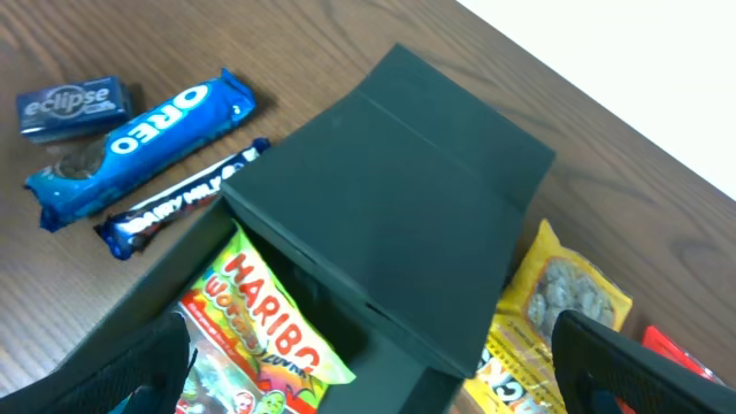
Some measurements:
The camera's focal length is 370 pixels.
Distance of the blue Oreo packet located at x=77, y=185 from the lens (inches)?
10.6 inches
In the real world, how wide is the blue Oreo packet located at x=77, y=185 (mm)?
43 millimeters
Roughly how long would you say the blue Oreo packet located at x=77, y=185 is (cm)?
17.4 centimeters
